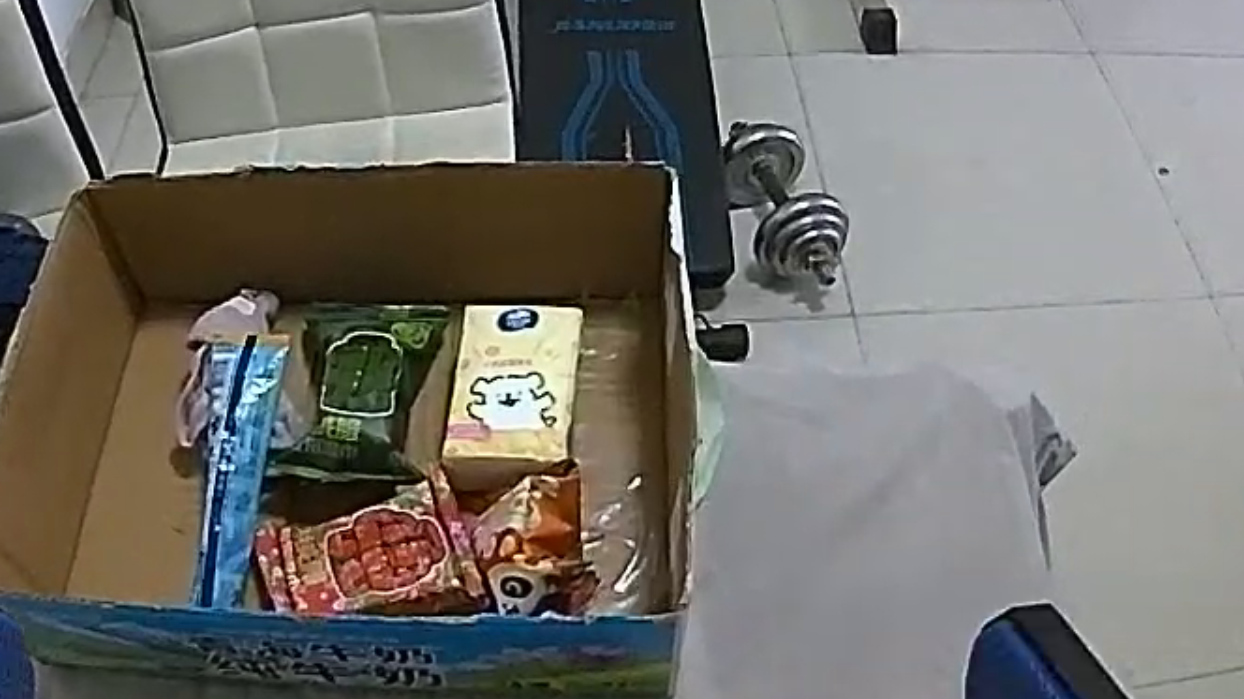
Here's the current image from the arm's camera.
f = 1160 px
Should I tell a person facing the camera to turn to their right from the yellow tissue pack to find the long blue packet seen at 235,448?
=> Yes.
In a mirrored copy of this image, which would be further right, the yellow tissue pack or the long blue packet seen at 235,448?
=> The long blue packet.
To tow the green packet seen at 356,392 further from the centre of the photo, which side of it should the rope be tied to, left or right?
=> Left.
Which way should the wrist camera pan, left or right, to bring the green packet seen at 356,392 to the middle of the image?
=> Left.
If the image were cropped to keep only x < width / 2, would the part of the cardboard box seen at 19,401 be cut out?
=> No.
